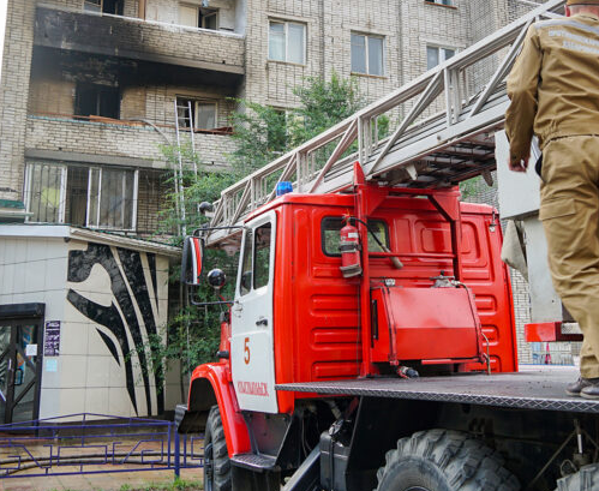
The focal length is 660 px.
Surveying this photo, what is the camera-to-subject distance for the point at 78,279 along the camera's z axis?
13.7m

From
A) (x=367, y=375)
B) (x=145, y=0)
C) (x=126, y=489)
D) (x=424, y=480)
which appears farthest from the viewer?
(x=145, y=0)

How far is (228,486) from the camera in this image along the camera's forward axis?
20.9ft

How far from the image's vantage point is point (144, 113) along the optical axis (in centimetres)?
1892

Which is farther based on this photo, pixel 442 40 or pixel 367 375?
pixel 442 40

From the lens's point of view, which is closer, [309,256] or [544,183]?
[544,183]

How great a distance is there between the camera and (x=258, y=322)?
570 centimetres

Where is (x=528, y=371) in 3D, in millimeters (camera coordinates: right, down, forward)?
(2091, 1149, 5926)

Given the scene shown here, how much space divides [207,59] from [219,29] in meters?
2.10

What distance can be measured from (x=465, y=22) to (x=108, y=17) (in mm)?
11629

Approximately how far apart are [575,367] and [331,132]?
3.24 metres

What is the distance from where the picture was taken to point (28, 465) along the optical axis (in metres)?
9.99

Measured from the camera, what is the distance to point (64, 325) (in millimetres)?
13367

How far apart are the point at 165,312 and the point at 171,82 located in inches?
300

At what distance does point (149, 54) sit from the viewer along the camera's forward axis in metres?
18.0

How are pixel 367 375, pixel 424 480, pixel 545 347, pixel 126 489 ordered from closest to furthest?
pixel 424 480
pixel 367 375
pixel 126 489
pixel 545 347

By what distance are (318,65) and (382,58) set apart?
2381mm

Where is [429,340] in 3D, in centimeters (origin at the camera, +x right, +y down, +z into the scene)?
(106, 78, 534)

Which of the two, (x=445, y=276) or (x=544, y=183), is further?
(x=445, y=276)

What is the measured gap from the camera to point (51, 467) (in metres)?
9.64

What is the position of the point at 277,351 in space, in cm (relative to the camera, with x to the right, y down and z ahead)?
(-17, 86, 531)

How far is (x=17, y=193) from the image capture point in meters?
16.6

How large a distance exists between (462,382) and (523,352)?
1392cm
